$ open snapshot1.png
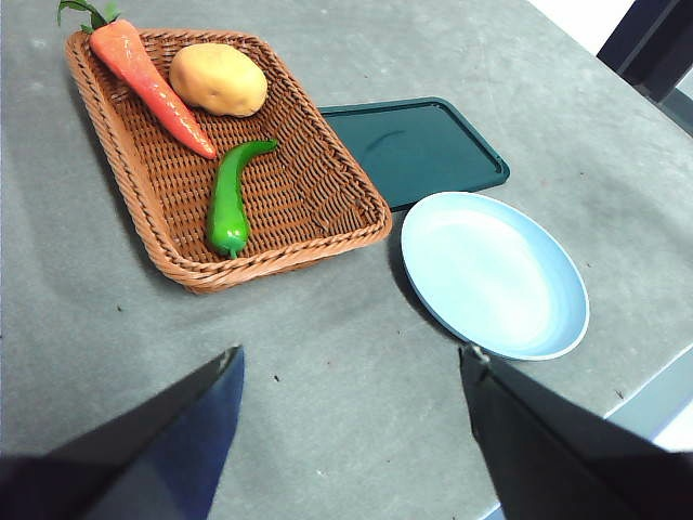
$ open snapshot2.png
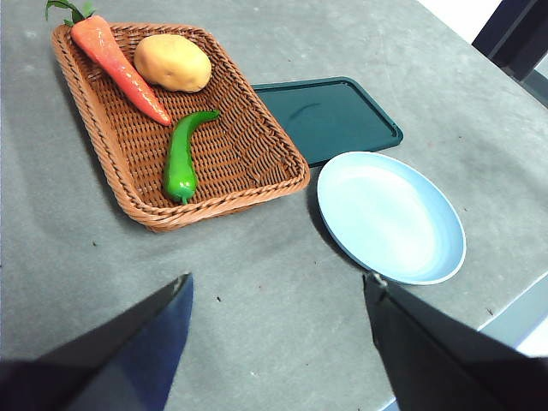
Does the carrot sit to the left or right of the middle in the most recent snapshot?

left

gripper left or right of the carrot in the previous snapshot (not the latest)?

right

